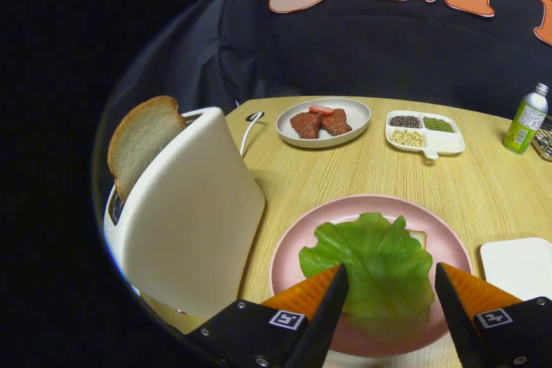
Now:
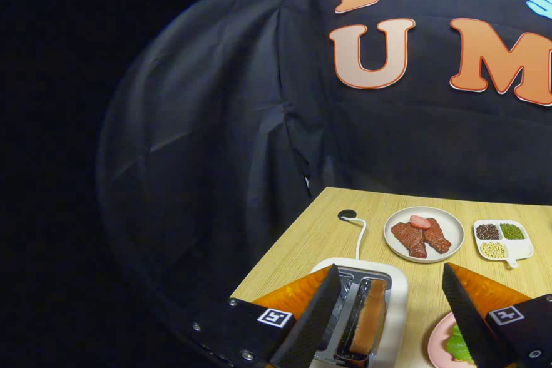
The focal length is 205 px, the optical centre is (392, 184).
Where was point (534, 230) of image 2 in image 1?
[471, 130]
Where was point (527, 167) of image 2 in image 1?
[464, 72]
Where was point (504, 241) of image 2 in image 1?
[423, 131]
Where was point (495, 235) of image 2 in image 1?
[414, 125]
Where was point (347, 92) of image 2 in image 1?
[277, 18]
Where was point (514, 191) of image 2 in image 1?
[452, 99]
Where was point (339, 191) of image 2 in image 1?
[257, 101]
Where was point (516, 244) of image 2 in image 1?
[440, 136]
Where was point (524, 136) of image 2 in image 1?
[459, 40]
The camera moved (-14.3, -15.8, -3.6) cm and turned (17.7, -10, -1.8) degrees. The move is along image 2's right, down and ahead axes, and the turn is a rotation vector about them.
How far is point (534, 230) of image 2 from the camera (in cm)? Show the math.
In image 1: (471, 130)
Lens distortion: too large to triangulate
Estimated depth ≈ 49.5 cm
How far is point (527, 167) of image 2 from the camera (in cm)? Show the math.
In image 1: (464, 72)
Lens distortion: too large to triangulate
Estimated depth ≈ 62.1 cm
